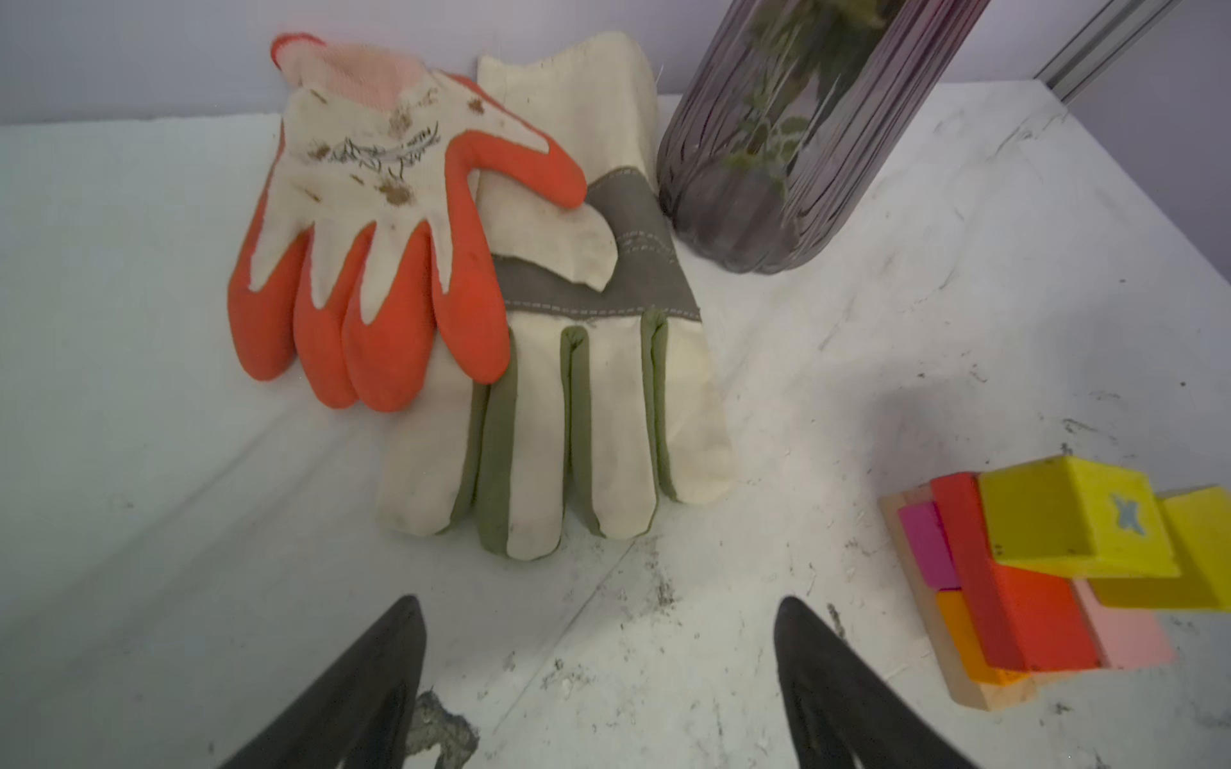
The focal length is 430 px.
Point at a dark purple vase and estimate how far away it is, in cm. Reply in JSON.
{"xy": [786, 146], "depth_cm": 17.6}
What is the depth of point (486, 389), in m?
0.175
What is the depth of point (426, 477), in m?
0.158
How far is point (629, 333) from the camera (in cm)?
19.1
